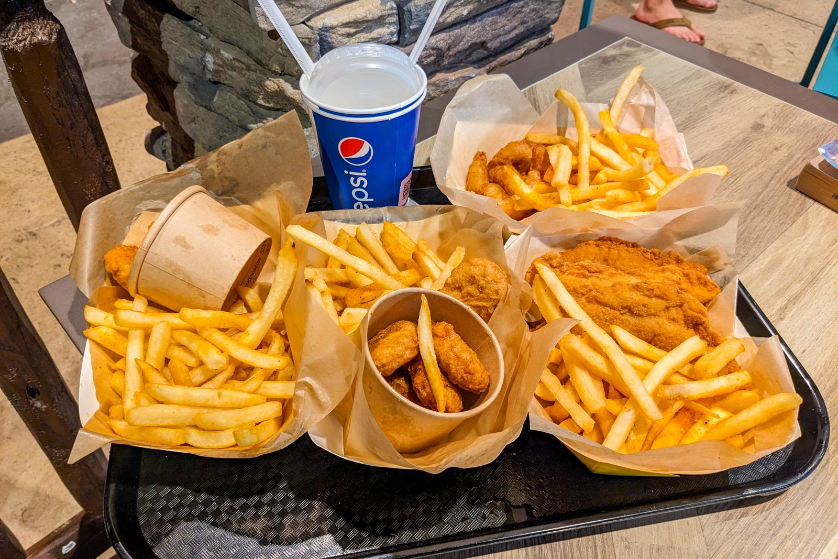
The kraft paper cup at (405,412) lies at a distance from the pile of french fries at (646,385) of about 15.6 cm.
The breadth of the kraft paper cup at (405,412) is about 9.4 cm.
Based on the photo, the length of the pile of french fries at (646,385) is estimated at 15.6 cm.
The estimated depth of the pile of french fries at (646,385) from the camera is 45.4 cm.
